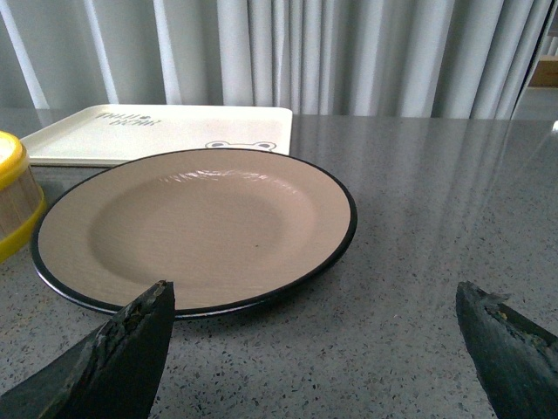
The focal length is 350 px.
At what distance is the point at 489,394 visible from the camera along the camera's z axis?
86 millimetres

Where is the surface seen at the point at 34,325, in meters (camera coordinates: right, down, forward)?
(-0.154, 0.070, 0.216)

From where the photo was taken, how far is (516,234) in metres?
0.32

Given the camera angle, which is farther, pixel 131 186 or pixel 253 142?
pixel 253 142

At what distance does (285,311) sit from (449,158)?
377 millimetres

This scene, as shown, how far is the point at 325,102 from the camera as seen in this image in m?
0.66

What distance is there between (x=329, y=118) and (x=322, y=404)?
1.849 feet

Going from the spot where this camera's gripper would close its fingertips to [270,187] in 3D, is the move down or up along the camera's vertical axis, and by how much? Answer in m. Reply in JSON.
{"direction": "up", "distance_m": 0.047}

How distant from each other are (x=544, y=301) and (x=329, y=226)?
0.16m

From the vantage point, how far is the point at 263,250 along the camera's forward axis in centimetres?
25.2

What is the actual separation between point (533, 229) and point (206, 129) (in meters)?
0.47

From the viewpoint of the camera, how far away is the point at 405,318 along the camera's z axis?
224mm

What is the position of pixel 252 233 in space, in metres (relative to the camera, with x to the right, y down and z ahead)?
(-0.021, 0.015, 0.272)

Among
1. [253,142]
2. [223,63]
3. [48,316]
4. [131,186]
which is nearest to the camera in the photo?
[48,316]

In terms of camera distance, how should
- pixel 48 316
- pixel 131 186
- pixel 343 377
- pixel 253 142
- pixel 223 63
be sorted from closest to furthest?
pixel 343 377
pixel 48 316
pixel 131 186
pixel 253 142
pixel 223 63

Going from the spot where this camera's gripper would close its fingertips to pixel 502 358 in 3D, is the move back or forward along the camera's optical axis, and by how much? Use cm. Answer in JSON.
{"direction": "back", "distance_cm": 2.0}

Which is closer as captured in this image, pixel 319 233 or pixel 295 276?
pixel 295 276

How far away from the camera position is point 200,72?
2.149 ft

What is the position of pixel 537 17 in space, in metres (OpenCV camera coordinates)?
(0.420, -0.319, 0.561)

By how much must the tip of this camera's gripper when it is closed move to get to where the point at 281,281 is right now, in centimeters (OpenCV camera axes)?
(-0.7, 1.4, 8.9)

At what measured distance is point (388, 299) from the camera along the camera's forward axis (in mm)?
239

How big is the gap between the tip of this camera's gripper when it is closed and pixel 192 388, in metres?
0.12

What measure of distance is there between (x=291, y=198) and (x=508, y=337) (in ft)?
0.74

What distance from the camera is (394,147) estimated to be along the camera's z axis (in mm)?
523

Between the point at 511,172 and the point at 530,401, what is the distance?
45.4 cm

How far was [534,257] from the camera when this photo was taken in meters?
0.28
